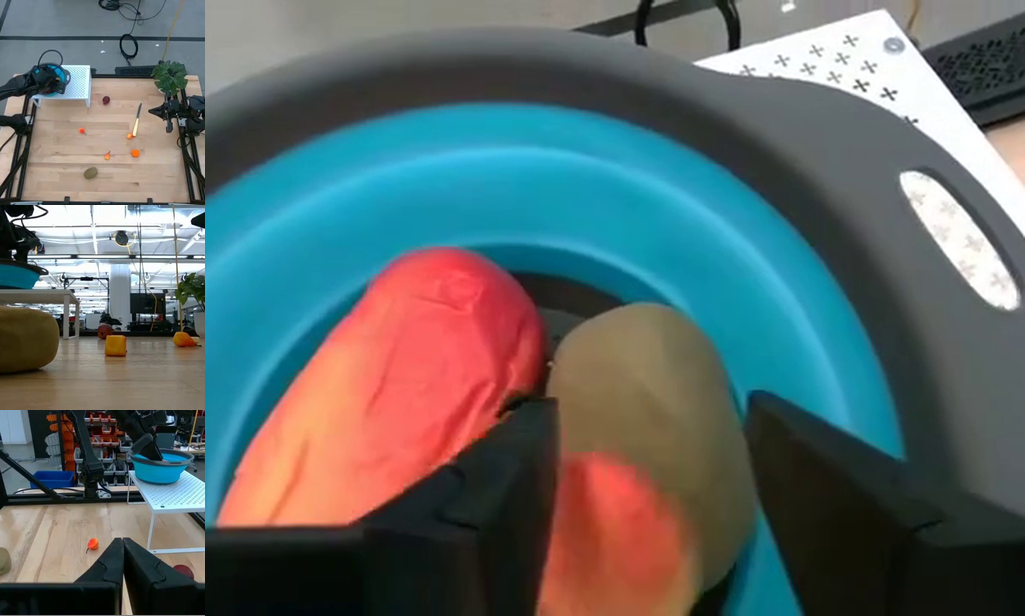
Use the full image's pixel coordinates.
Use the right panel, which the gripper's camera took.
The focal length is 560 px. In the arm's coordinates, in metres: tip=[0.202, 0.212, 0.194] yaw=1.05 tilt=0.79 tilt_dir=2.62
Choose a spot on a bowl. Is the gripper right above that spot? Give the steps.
Bowl: pixel (936, 426)
Spot straight below the gripper: (645, 426)
Offset right in the picture ≈ 0.050 m
Offset up in the picture ≈ -0.006 m
Picture right, in the arm's axes = (cos(yaw), sin(yaw)) = (cos(1.05), sin(1.05)) = (0.498, 0.867)
Picture up, in the arm's axes = (-sin(yaw), cos(yaw)) = (-0.867, 0.498)
Move = offset right * picture right + offset up * picture up = 0.050 * (0.498, 0.867) + (-0.006) * (-0.867, 0.498) = (0.030, 0.040) m
Target = tip + move = (0.202, 0.212) + (0.030, 0.040) = (0.232, 0.252) m
Length of the move = sqrt(0.030^2 + 0.040^2) = 0.050 m
Lined up (within 0.02 m)? 0.050 >= 0.02, so no
